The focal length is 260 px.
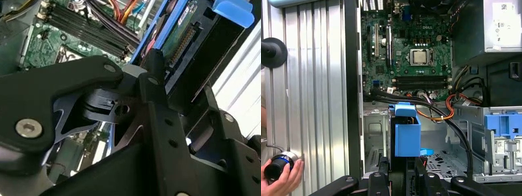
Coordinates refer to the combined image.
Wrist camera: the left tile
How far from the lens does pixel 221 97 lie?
0.493 meters

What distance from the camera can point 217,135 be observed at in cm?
11.0

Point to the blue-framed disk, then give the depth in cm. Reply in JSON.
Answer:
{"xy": [189, 35], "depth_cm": 12.9}

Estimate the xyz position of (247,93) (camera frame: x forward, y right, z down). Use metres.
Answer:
(0.482, 0.223, -0.009)

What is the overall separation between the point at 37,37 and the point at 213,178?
0.433m

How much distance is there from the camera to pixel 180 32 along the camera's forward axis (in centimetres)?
13.7

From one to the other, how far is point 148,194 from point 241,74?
0.448 meters

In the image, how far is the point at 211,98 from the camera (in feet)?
0.428

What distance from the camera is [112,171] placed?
2.87 inches

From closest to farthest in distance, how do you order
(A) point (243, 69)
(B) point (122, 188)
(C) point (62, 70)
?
(B) point (122, 188)
(C) point (62, 70)
(A) point (243, 69)

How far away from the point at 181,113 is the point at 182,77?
1.9cm

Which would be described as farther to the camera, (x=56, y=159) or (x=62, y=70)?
(x=56, y=159)

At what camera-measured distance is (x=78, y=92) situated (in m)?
0.094

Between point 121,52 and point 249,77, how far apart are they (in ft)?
0.778

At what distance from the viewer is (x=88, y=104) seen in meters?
0.108

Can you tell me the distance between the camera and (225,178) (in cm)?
8.6

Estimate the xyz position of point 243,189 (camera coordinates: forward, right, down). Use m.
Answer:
(0.076, 0.034, 0.027)

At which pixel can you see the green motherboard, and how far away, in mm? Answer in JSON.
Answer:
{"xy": [69, 22], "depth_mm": 432}

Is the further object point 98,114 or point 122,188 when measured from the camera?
point 98,114
